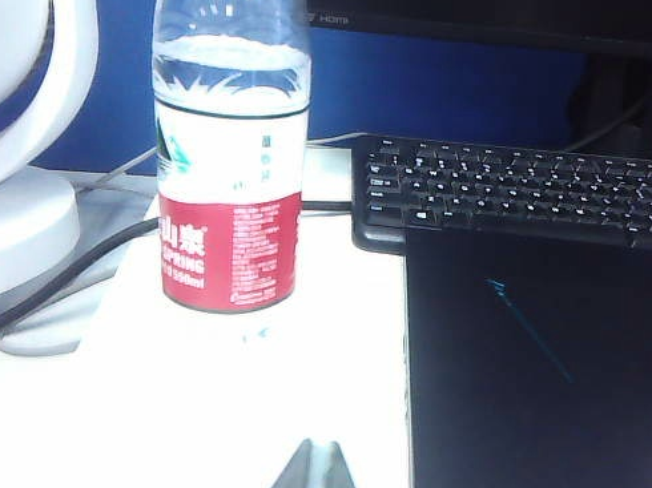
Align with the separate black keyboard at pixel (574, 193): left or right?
right
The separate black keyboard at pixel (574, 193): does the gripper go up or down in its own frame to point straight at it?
down
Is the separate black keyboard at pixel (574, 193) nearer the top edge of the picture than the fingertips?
yes
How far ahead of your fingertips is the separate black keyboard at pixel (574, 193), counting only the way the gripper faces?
0.365 metres
